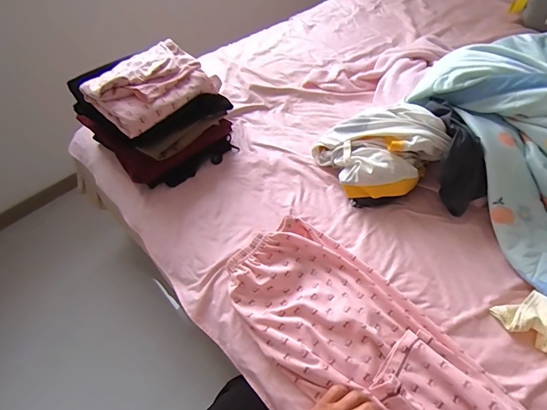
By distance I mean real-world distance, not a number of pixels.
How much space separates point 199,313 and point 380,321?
0.317 m

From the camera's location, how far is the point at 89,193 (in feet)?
3.770

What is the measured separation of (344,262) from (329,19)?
3.132 feet

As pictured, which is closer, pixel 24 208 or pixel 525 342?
pixel 525 342

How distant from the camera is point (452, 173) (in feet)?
2.065

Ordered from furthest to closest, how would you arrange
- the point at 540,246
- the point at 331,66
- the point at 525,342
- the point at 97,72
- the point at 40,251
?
1. the point at 40,251
2. the point at 331,66
3. the point at 97,72
4. the point at 540,246
5. the point at 525,342

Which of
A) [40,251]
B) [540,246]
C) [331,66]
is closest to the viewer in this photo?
[540,246]

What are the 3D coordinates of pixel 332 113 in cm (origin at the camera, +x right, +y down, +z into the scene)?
(15.6, -24.2, 93.5)

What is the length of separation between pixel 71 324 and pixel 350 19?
1589mm

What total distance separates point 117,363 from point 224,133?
1391 millimetres

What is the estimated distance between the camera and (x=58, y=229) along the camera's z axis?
1383mm

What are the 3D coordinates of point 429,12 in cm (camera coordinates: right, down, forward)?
(53.9, -66.3, 122.0)

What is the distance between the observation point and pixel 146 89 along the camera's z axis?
2.341 feet

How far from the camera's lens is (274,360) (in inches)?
21.88

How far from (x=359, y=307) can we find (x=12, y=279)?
1.334m

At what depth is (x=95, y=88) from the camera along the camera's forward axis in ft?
2.336

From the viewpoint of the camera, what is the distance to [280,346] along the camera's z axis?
55.2 centimetres

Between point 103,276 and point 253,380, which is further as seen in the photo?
point 103,276

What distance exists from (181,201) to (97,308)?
1035mm

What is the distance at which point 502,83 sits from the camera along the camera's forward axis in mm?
658

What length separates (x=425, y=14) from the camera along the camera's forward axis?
1.211 metres

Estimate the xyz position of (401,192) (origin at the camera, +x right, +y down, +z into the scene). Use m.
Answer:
(0.246, -0.024, 0.678)

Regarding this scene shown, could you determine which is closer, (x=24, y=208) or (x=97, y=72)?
(x=97, y=72)
